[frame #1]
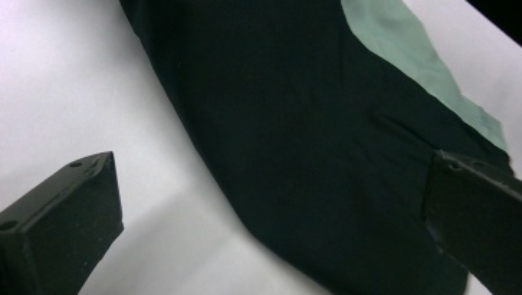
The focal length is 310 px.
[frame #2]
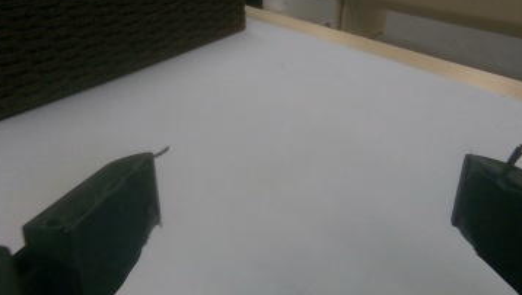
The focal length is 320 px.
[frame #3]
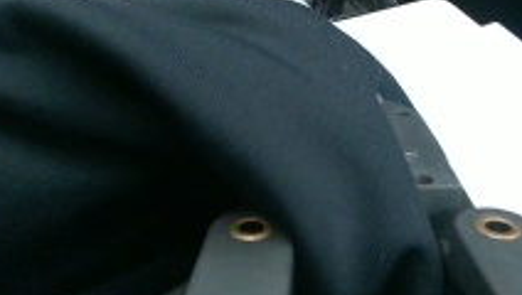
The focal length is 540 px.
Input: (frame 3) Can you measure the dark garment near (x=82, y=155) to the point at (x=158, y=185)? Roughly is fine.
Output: 12 mm.
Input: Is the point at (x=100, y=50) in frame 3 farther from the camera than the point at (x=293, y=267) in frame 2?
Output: Nope.
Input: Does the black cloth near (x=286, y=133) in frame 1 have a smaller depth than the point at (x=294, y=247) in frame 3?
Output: Nope.
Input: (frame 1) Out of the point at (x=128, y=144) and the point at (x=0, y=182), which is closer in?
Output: The point at (x=0, y=182).
